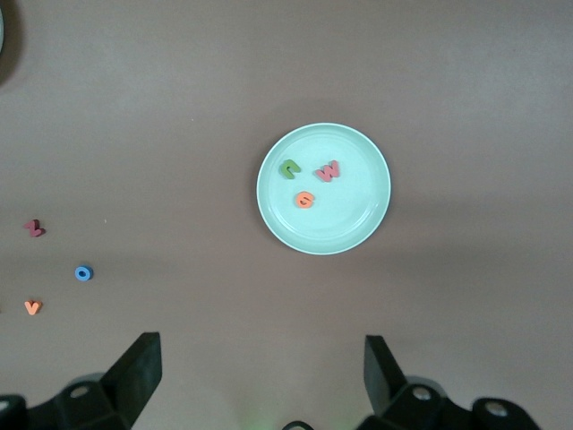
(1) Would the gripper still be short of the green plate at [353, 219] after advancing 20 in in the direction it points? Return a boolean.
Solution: false
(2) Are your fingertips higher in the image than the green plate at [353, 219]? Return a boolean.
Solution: False.
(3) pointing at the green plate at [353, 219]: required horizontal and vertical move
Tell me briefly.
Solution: Just 4.6 in right and 0.4 in up.
